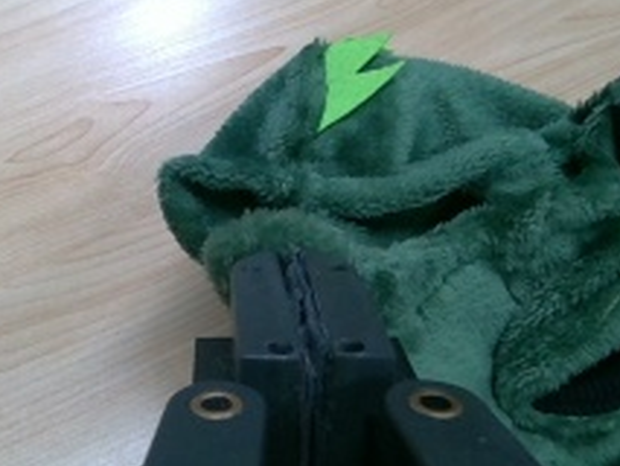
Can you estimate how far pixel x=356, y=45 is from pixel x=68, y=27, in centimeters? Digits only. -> 15.1
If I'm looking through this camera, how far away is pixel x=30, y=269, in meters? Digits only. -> 0.199
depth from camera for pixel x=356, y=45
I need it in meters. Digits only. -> 0.181
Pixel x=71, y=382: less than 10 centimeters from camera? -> No.
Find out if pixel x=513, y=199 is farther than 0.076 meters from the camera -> Yes.
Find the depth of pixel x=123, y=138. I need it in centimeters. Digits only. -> 24.0
